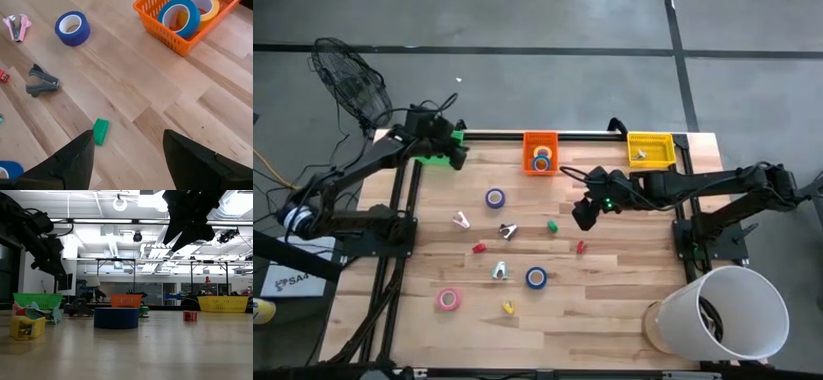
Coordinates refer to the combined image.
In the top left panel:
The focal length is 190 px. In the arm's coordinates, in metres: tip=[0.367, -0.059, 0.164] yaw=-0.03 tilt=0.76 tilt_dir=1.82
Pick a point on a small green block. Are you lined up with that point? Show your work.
Small green block: pixel (101, 130)
Going straight down, the gripper lands at: (152, 160)
Gap right in the image: about -0.070 m
Gap up in the image: about 0.041 m
Image right, in the arm's axes = (cos(yaw), sin(yaw)) = (cos(-0.03), sin(-0.03)) = (1.000, -0.030)
Image up, in the arm's axes = (-sin(yaw), cos(yaw)) = (0.030, 1.000)
Move = gap right * image right + gap up * image up = -0.070 * (1.000, -0.030) + 0.041 * (0.030, 1.000) = (-0.069, 0.043) m
Goal = tip + move = (0.367, -0.059) + (-0.069, 0.043) = (0.298, -0.016) m
Distance to move = sqrt((-0.069)^2 + 0.043^2) = 0.081 m
Lined up (within 0.02 m)? 0.081 >= 0.02, so no
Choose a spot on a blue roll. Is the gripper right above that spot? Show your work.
Blue roll: pixel (183, 15)
Going straight down, the gripper lands at: (152, 160)
Gap right in the image: about 0.065 m
Gap up in the image: about 0.209 m
Image right, in the arm's axes = (cos(yaw), sin(yaw)) = (cos(-0.03), sin(-0.03)) = (1.000, -0.030)
Image up, in the arm's axes = (-sin(yaw), cos(yaw)) = (0.030, 1.000)
Move = gap right * image right + gap up * image up = 0.065 * (1.000, -0.030) + 0.209 * (0.030, 1.000) = (0.071, 0.207) m
Goal = tip + move = (0.367, -0.059) + (0.071, 0.207) = (0.438, 0.148) m
Distance to move = sqrt(0.071^2 + 0.207^2) = 0.219 m
Lined up (within 0.02 m)? 0.219 >= 0.02, so no
